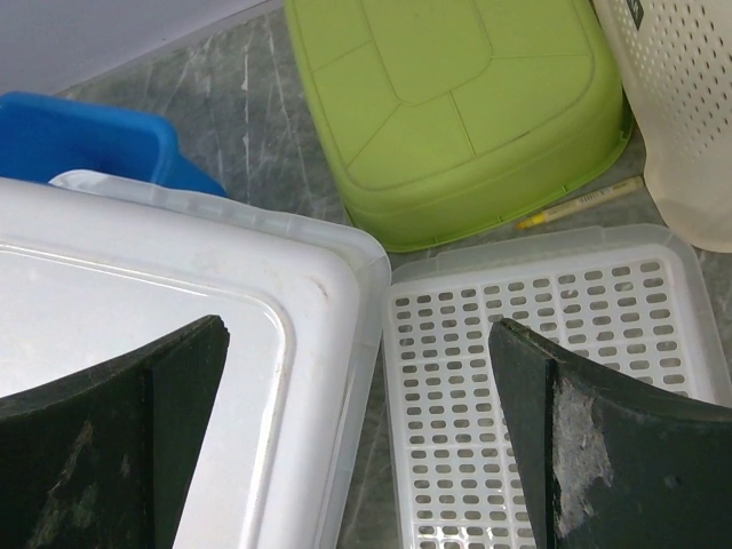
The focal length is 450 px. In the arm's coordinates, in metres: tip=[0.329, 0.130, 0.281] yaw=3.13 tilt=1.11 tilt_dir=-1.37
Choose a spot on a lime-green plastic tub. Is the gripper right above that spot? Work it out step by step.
Lime-green plastic tub: at (463, 113)
Where the gripper would land: (467, 340)
Offset right in the image ≈ -0.001 m
Offset up in the image ≈ 0.177 m
Image right, in the arm's axes = (cos(yaw), sin(yaw)) = (cos(3.13), sin(3.13)) = (-1.000, 0.012)
Image up, in the arm's axes = (-sin(yaw), cos(yaw)) = (-0.012, -1.000)
Move = offset right * image right + offset up * image up = -0.001 * (-1.000, 0.012) + 0.177 * (-0.012, -1.000) = (-0.001, -0.177) m
Target = tip + move = (0.329, 0.130) + (-0.001, -0.177) = (0.328, -0.047) m
Length of the move = sqrt((-0.001)^2 + (-0.177)^2) = 0.177 m
Lined up (within 0.02 m)? 0.177 >= 0.02, so no
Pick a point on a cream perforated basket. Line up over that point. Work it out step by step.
Cream perforated basket: at (671, 45)
Where the gripper would land: (467, 340)
Offset right in the image ≈ 0.134 m
Offset up in the image ≈ 0.177 m
Image right, in the arm's axes = (cos(yaw), sin(yaw)) = (cos(3.13), sin(3.13)) = (-1.000, 0.012)
Image up, in the arm's axes = (-sin(yaw), cos(yaw)) = (-0.012, -1.000)
Move = offset right * image right + offset up * image up = 0.134 * (-1.000, 0.012) + 0.177 * (-0.012, -1.000) = (-0.136, -0.175) m
Target = tip + move = (0.329, 0.130) + (-0.136, -0.175) = (0.193, -0.045) m
Length of the move = sqrt((-0.136)^2 + (-0.175)^2) = 0.222 m
Already lined up (within 0.02 m)? 0.222 >= 0.02, so no
